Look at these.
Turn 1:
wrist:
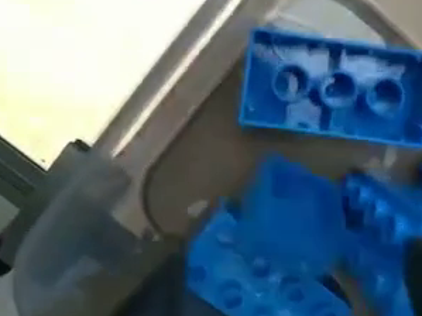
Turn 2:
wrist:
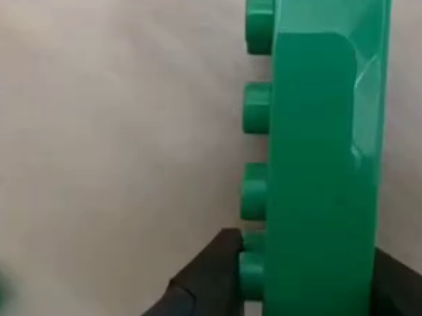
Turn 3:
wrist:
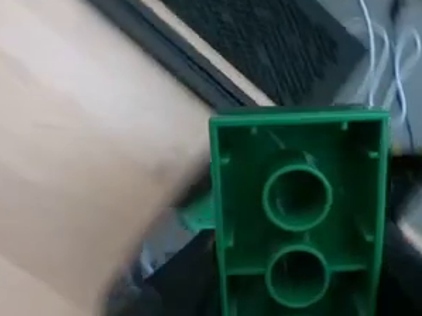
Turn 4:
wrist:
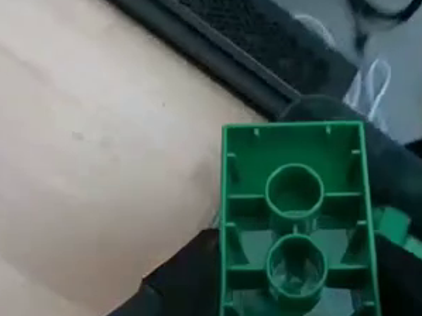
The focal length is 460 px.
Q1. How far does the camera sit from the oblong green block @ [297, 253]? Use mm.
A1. About 81 millimeters

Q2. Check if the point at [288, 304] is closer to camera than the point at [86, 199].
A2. Yep

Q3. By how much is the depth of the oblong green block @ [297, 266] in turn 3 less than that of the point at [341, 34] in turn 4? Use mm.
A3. 1159 millimeters

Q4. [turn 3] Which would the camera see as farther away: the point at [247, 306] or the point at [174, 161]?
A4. The point at [174, 161]

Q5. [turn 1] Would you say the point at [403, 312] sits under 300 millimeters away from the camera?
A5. Yep

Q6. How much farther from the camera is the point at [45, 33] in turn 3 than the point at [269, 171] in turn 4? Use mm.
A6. 206 millimeters

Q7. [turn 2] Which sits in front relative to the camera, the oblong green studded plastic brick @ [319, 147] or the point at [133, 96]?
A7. The oblong green studded plastic brick @ [319, 147]

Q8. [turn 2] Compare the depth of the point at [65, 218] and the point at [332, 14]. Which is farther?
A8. The point at [65, 218]

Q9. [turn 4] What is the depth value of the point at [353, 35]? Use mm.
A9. About 1257 millimeters

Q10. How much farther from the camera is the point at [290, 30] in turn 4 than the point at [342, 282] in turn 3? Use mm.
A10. 221 millimeters

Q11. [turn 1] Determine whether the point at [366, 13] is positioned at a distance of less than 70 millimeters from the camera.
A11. Nope

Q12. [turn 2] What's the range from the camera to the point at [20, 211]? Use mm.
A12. About 130 millimeters

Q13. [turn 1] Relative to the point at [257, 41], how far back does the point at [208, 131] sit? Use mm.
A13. About 24 millimeters

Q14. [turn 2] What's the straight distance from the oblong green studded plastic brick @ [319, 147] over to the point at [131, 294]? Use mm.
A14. About 75 millimeters

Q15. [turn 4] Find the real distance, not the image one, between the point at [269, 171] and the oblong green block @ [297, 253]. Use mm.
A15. About 18 millimeters

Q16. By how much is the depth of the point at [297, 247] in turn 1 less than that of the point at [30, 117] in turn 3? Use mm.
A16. 137 millimeters

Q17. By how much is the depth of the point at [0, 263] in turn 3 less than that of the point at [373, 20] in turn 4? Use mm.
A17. 1024 millimeters

